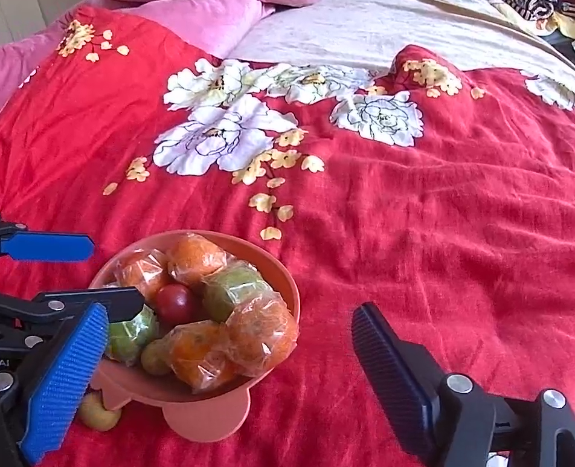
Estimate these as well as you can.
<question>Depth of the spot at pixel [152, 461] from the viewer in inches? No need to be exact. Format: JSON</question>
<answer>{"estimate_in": 7}</answer>
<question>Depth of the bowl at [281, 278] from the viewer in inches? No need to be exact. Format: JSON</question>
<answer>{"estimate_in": 9}</answer>
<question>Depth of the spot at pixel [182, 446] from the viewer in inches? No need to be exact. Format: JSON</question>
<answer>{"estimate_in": 7}</answer>
